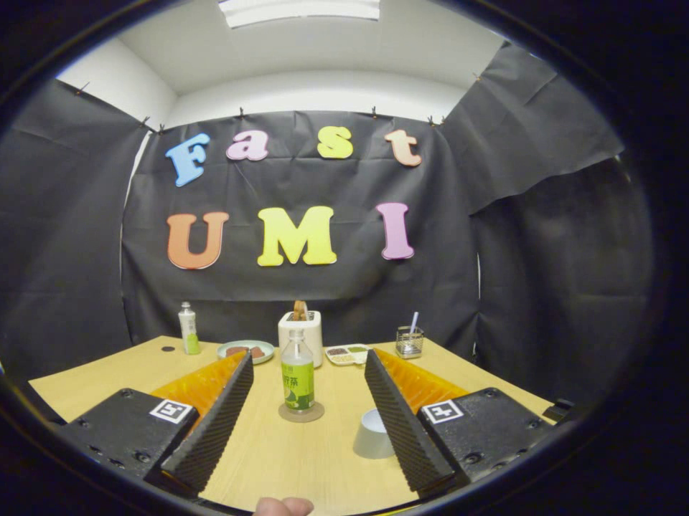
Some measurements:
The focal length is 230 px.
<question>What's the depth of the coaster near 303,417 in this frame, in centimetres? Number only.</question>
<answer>33.7</answer>
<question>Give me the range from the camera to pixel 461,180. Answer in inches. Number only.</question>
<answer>43.4</answer>
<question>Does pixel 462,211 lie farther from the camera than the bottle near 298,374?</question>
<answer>Yes.</answer>
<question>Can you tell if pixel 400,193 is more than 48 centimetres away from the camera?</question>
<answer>Yes.</answer>
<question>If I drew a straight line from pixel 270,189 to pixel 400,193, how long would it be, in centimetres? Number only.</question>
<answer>61.3</answer>
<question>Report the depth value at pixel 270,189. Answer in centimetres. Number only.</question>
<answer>97.7</answer>
